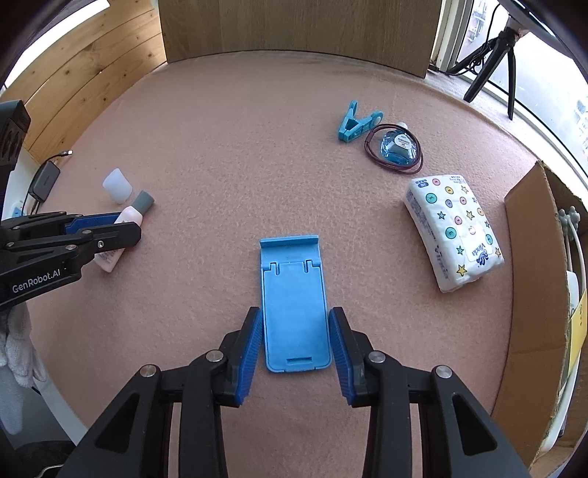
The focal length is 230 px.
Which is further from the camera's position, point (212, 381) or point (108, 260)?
point (108, 260)

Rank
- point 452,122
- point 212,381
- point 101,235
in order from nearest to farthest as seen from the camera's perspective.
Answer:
point 212,381, point 101,235, point 452,122

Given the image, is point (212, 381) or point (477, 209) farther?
point (477, 209)

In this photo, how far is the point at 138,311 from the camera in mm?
122

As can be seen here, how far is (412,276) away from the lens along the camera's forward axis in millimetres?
123

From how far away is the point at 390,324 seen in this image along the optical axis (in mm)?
114

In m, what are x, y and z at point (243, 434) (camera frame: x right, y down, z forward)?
(-0.029, 0.100, 0.094)

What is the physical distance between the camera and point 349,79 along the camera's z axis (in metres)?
0.208

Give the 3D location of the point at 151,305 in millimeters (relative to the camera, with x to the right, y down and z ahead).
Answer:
(-93, 33, 124)

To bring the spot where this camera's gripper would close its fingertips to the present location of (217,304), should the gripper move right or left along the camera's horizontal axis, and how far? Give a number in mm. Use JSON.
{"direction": "left", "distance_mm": 45}

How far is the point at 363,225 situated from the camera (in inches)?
5.36

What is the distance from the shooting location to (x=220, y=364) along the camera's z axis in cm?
7.3

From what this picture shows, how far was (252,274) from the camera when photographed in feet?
0.421

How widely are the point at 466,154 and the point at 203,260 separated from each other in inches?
9.78

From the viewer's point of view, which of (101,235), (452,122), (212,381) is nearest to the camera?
(212,381)

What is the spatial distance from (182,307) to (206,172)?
0.102 metres

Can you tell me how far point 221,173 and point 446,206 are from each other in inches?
6.11

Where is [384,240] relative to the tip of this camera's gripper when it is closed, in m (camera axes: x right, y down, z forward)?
(0.054, -0.045, 0.003)

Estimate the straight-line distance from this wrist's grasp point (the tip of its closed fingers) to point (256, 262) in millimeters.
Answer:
39

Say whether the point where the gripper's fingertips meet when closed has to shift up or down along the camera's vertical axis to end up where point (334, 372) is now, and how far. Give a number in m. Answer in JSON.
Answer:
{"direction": "down", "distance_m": 0.025}

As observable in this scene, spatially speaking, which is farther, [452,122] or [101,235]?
[452,122]

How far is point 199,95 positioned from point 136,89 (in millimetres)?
221

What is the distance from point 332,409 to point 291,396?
23 millimetres

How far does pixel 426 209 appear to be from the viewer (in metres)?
0.112

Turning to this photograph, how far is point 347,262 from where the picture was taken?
128mm

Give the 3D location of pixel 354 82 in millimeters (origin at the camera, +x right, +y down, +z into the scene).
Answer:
(70, -203, 205)

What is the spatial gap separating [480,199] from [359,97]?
156mm
